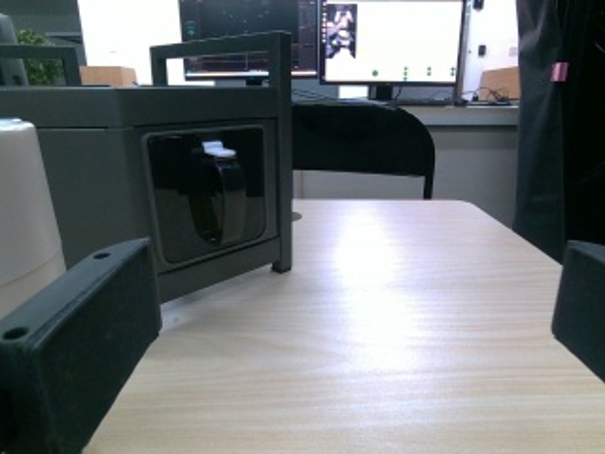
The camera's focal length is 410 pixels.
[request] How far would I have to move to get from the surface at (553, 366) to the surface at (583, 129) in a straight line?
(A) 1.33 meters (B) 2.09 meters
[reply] A
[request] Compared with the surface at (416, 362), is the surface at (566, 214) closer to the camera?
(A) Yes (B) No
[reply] B
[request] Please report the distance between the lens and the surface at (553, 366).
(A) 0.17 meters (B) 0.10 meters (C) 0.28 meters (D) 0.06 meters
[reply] A
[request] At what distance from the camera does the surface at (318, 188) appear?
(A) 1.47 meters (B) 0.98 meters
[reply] A
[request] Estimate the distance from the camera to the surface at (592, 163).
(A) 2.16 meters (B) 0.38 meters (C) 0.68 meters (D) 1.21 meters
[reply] D
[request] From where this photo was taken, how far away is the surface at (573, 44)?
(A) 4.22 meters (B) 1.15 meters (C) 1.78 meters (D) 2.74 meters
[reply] B
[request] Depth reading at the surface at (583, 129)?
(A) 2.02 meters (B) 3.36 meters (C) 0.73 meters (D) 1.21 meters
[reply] D
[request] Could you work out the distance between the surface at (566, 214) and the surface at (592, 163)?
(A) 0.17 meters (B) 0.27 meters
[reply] A
